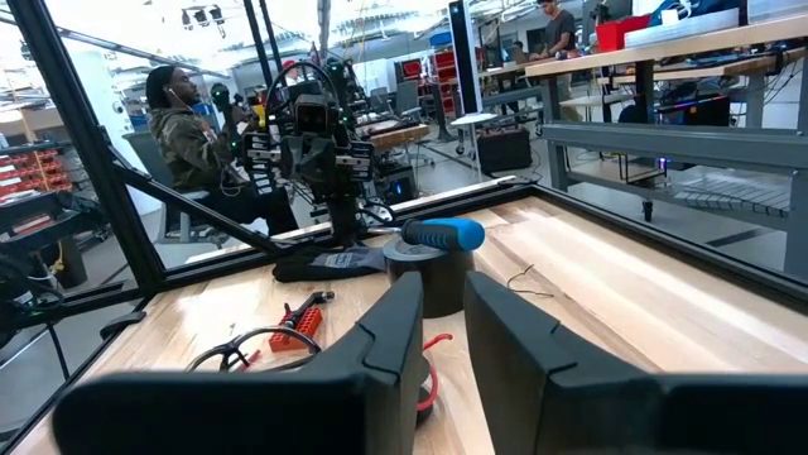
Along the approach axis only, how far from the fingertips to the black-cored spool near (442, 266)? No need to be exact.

Around 30 centimeters to go.

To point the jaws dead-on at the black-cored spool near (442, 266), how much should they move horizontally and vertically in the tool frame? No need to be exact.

You'd move 3 centimeters right and 14 centimeters down.

